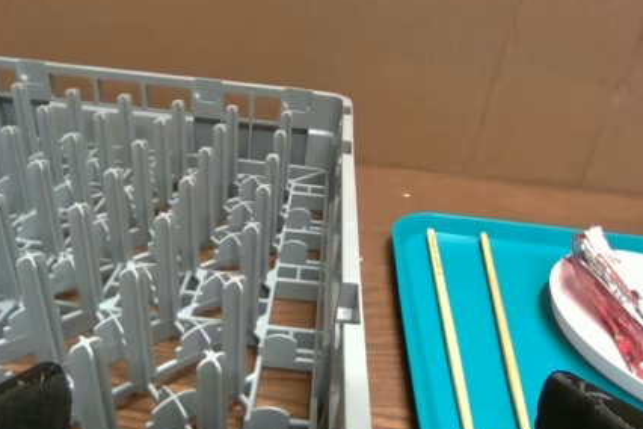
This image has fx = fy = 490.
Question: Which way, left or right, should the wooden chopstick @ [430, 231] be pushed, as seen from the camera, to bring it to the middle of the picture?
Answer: left

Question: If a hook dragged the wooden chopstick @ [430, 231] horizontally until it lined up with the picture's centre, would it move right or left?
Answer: left

